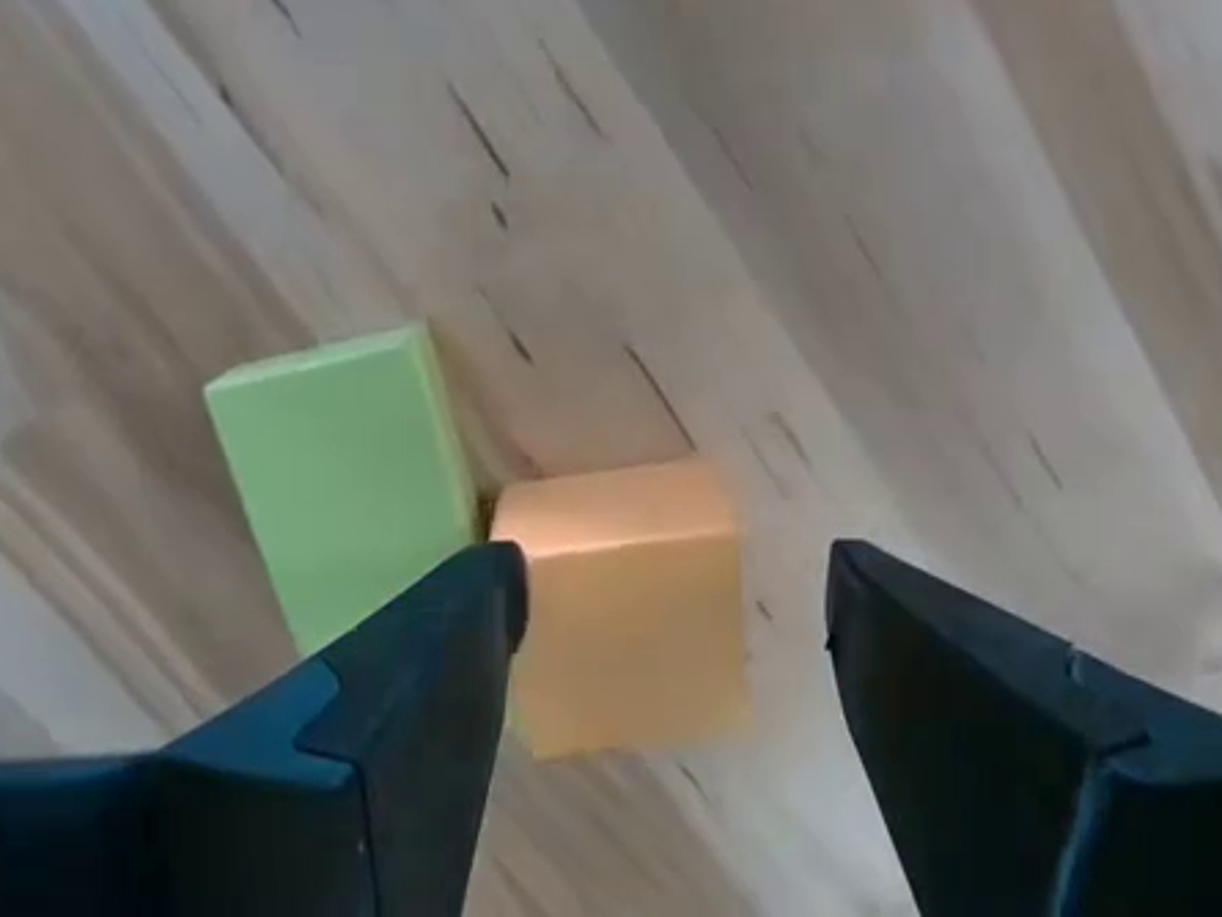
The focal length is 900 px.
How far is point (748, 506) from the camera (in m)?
0.140
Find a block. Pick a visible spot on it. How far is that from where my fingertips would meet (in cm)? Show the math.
Where the fingertips would meet: at (682, 577), depth ≈ 10.9 cm
Block: at (627, 679), depth ≈ 12.3 cm
Forward = object depth - fingertip depth = 12.3 - 10.9 = 1.4 cm
Right of the fingertips ≈ -0.6 cm
Down from the fingertips ≈ 1.6 cm
Straight-line distance = sqrt(forward^2 + right^2 + down^2) = sqrt(1.4^2 + (-0.6)^2 + 1.6^2) = 2.2 cm
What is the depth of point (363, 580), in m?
0.125
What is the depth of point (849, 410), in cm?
13.6
